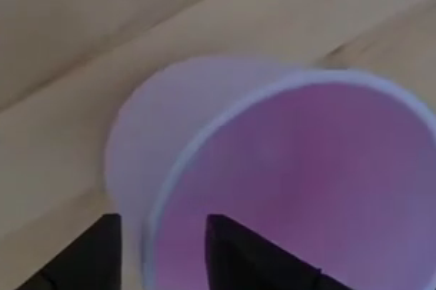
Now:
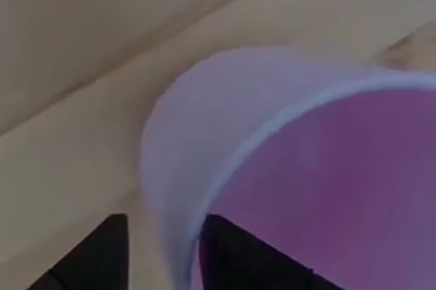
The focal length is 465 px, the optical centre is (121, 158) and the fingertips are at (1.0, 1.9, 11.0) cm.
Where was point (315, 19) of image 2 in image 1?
[259, 28]
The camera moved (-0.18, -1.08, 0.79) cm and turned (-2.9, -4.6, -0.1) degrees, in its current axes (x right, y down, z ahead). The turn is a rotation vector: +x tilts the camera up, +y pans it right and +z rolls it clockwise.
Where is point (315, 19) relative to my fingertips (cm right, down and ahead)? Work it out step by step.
Same point in image 1: (259, 28)
Lens distortion: small
Without the rotation = (259, 28) rotated by (2.9, 4.6, 0.1) degrees = (304, -2)
Disparity in y = -2 - 19 = -21 px
Pixels from centre = -2 - 158 = -160 px
Depth = (focal length · move down - pixels from centre · move ahead) / disparity = (465 · (-1.08) - (-160) · 0.79) / (-21) = (-502.2 - (-126.4)) / (-21) = -375.8 / (-21) = 17.9 cm
Right of the camera = (x - centre x) · depth / focal length = (315 - 121) · 17.9 / 465 = 7.5 cm
Down from the camera = (y - centre y) · depth / focal length = (19 - 158) · 17.9 / 465 = -5.4 cm
Offset = (right, down, depth) - fingertips = (7.5, -5.4, 17.9) - (1.0, 1.9, 11.0) = (6.5, -7.3, 6.9) cm
Between the fingers? no
